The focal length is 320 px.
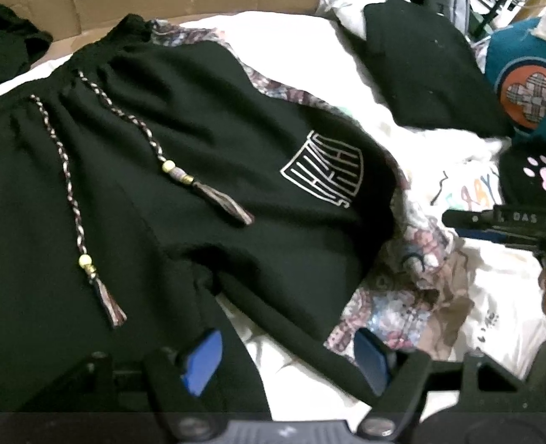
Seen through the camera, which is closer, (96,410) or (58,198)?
(96,410)

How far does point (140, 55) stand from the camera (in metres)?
0.293

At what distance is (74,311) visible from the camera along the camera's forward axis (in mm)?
205

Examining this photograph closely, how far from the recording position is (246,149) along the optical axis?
29.4cm

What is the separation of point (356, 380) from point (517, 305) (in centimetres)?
26.8

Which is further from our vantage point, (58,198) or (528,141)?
(528,141)

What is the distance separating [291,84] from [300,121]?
0.291 feet

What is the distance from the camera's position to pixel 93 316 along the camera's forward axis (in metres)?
0.207

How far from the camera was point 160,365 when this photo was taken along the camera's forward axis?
83 mm

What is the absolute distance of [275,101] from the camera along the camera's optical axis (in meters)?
0.312

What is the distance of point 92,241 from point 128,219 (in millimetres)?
37

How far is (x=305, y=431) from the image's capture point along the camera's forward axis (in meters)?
0.053

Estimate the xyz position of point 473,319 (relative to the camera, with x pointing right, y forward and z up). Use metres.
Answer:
(0.220, 0.280, -0.101)

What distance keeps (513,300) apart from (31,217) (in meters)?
0.543

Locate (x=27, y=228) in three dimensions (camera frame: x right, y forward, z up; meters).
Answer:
(-0.220, 0.217, 0.002)

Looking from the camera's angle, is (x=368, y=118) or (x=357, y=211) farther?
(x=368, y=118)

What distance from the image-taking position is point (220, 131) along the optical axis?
28.6 centimetres
